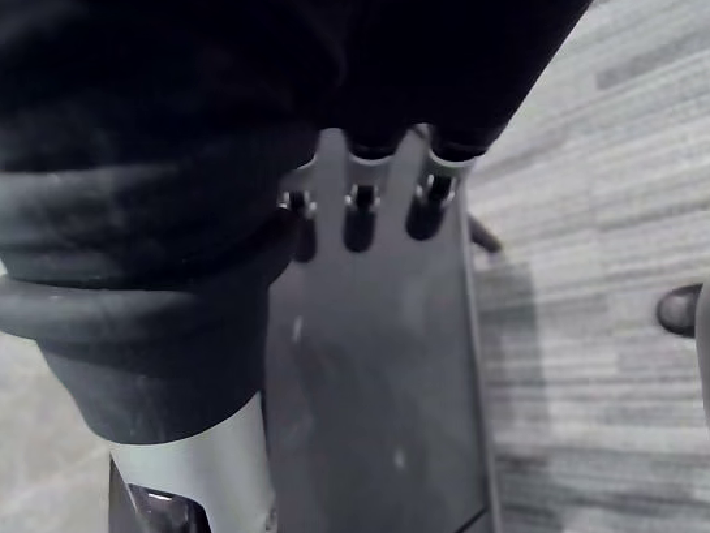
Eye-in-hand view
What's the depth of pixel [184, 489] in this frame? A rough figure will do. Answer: 9 centimetres
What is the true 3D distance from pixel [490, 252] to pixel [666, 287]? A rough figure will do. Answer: 24 centimetres
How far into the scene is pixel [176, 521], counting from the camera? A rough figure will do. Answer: 9 centimetres
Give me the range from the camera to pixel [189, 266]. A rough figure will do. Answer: 7 centimetres
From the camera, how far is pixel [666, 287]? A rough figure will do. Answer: 53 centimetres
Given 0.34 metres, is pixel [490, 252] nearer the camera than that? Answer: no
